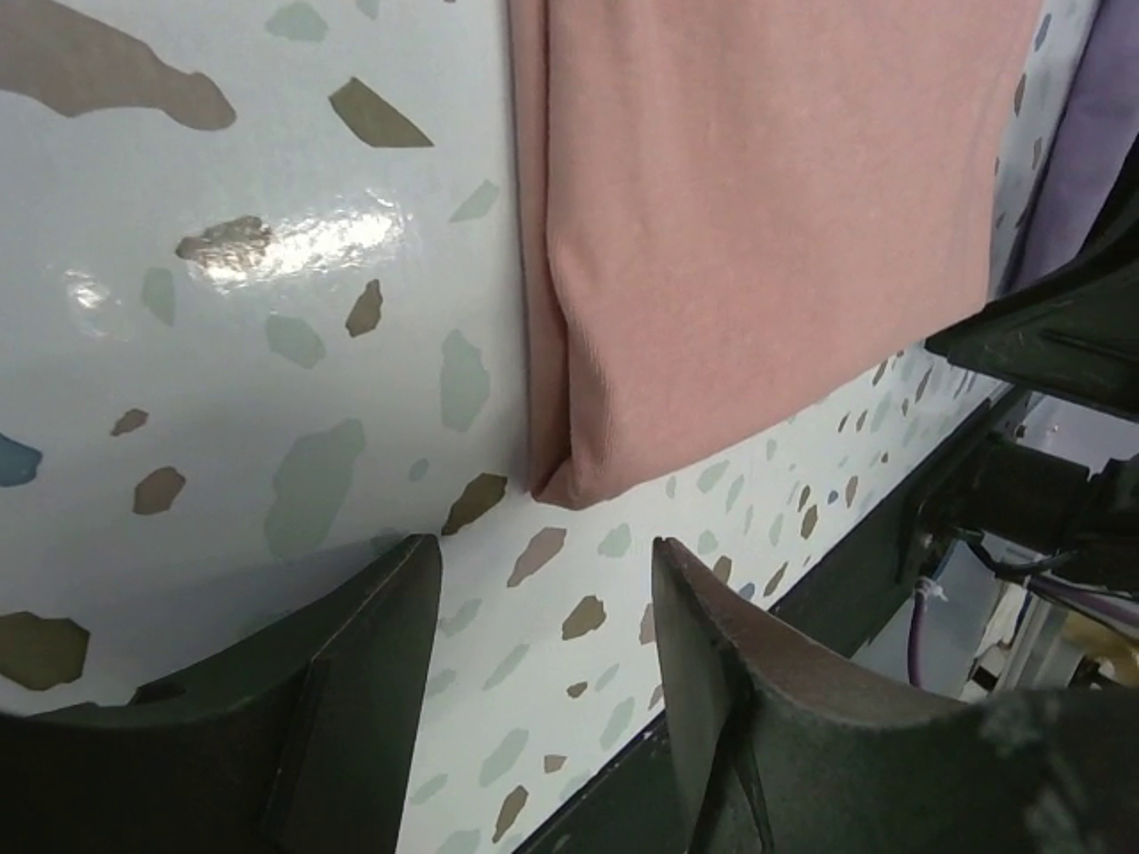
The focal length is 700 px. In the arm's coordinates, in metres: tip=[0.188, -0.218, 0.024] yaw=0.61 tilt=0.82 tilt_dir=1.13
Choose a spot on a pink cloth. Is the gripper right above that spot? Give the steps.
Pink cloth: pixel (757, 177)
Going straight down, the gripper lands at: (485, 508)
Offset right in the picture ≈ 0.071 m
Offset up in the picture ≈ 0.069 m
Picture right, in the arm's axes = (cos(yaw), sin(yaw)) = (cos(0.61), sin(0.61)) = (0.820, 0.573)
Picture up, in the arm's axes = (-sin(yaw), cos(yaw)) = (-0.573, 0.820)
Move = offset right × picture right + offset up × picture up = 0.071 × (0.820, 0.573) + 0.069 × (-0.573, 0.820) = (0.019, 0.097) m
Goal = tip + move = (0.188, -0.218) + (0.019, 0.097) = (0.207, -0.121) m
Length of the move = √(0.019² + 0.097²) = 0.099 m
Lined up (within 0.02 m)? 0.099 ≥ 0.02, so no
